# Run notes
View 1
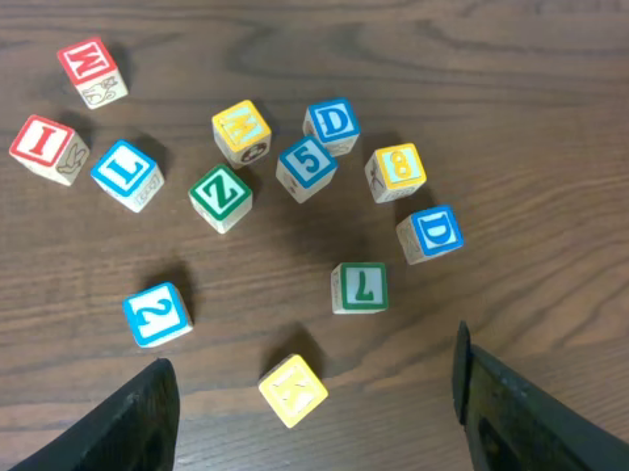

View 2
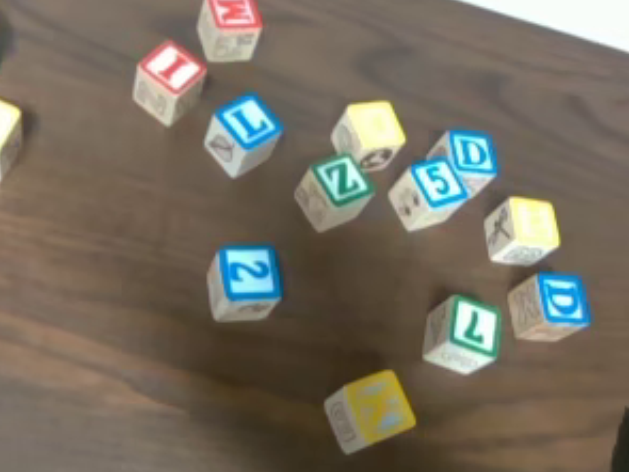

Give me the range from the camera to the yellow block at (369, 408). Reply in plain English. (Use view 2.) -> The depth is 341 mm.
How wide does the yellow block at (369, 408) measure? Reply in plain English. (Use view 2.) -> Just about 42 mm.
